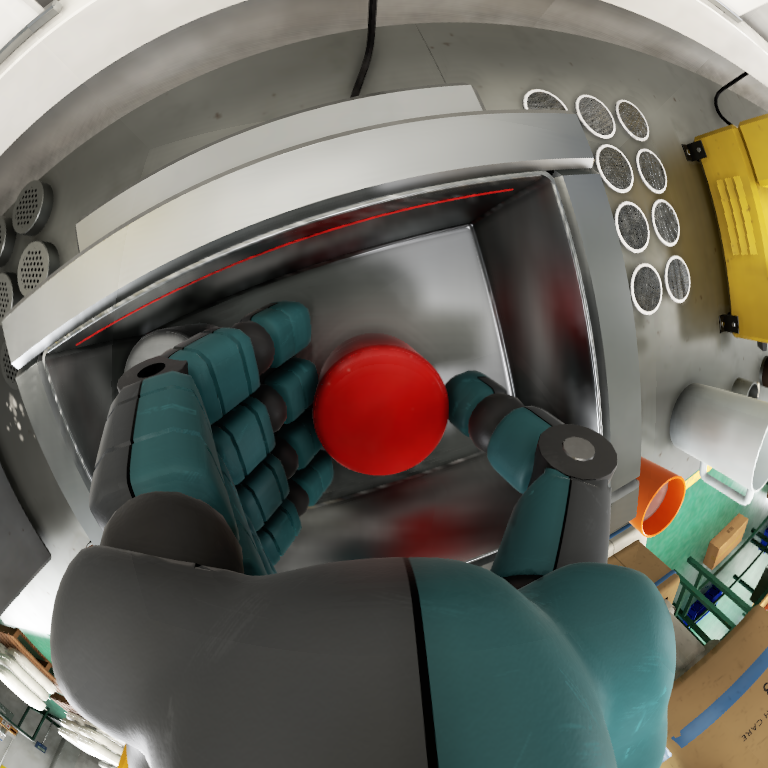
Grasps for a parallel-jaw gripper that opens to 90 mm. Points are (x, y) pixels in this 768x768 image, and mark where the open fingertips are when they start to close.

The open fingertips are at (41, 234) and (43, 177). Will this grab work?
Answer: Yes

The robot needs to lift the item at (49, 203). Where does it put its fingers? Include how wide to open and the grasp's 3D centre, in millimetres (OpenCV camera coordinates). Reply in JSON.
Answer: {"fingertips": [[26, 242], [47, 176]], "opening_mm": 90, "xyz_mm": [-445, -223, 239]}

